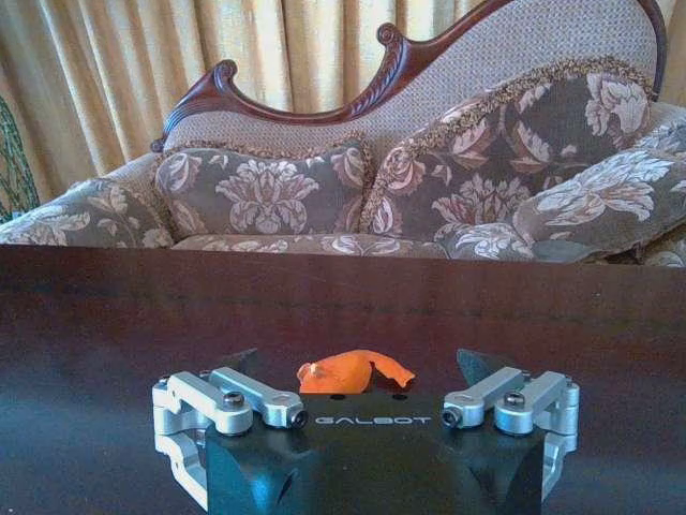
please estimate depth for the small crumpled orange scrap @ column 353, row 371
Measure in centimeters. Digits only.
21.7

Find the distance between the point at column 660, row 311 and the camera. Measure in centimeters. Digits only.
26.5

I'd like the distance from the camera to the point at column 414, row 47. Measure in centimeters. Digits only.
133.6

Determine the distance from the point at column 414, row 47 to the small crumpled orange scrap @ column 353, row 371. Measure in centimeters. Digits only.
136.1

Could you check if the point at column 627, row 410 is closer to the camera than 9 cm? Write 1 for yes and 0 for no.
0

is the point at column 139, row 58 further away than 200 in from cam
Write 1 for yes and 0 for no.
0

